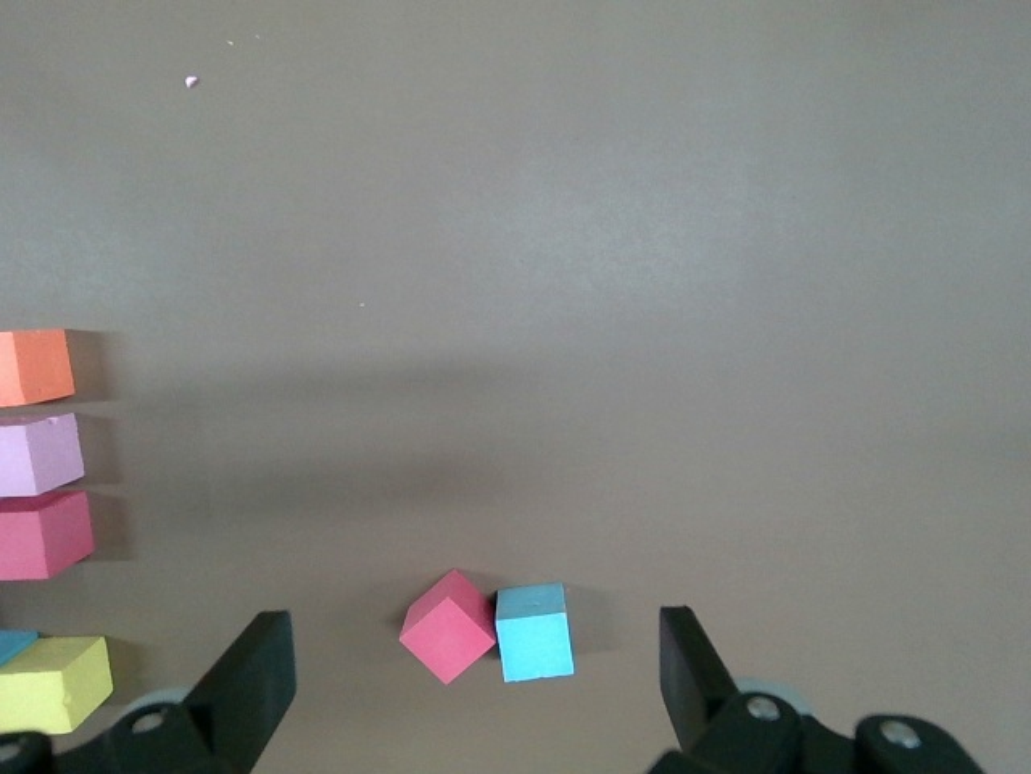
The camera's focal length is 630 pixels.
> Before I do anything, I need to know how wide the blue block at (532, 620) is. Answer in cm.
Around 6.0 centimetres
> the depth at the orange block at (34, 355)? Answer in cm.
Around 50.9 centimetres
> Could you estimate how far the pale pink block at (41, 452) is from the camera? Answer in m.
Around 0.514 metres
